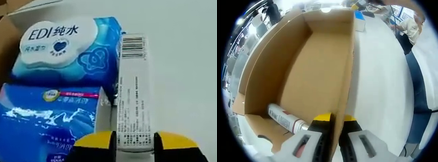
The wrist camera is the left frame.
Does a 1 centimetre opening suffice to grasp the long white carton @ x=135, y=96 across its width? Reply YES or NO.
NO
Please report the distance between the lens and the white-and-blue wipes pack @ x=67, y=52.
15.8 centimetres
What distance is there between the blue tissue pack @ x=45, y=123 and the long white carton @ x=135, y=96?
8.0 centimetres
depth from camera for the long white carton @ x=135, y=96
12.1 centimetres
